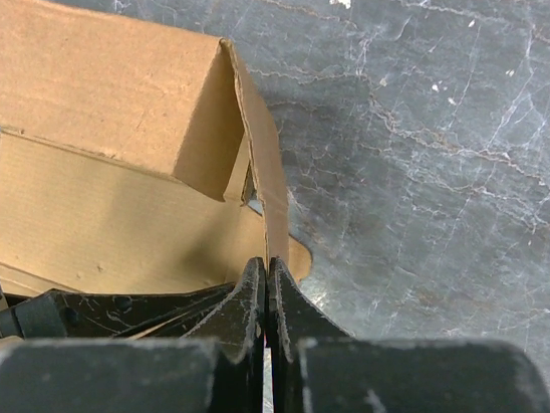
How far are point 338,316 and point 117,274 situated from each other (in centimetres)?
13.5

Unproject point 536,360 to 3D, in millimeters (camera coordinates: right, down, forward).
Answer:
(140, 82, 207)

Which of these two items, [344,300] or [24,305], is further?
[344,300]

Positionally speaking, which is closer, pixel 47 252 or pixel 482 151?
pixel 482 151

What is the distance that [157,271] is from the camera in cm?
23.3

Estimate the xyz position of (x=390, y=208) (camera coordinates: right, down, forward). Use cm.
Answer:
(6.3, 0.1, 21.2)

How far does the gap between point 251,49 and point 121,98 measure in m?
0.11

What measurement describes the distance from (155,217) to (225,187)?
2.12 inches

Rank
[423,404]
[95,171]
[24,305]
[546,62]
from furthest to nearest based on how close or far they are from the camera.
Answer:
1. [95,171]
2. [546,62]
3. [24,305]
4. [423,404]

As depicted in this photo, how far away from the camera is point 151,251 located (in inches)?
9.17

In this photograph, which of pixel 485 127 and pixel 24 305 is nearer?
pixel 24 305

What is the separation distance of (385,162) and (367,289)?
7.2cm

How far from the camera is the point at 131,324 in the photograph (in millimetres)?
162

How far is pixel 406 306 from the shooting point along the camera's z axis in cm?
21.7

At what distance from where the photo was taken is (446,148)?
0.20 m

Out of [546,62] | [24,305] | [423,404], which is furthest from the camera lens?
[546,62]

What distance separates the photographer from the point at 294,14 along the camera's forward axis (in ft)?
0.69

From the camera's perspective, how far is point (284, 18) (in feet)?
0.69

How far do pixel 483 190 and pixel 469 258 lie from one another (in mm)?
37

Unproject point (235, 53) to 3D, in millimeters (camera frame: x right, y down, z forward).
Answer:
(-14, -53, 138)

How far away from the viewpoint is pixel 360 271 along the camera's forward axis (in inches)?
8.67

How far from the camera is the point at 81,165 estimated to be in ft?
0.77

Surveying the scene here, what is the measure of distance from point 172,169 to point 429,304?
161 mm
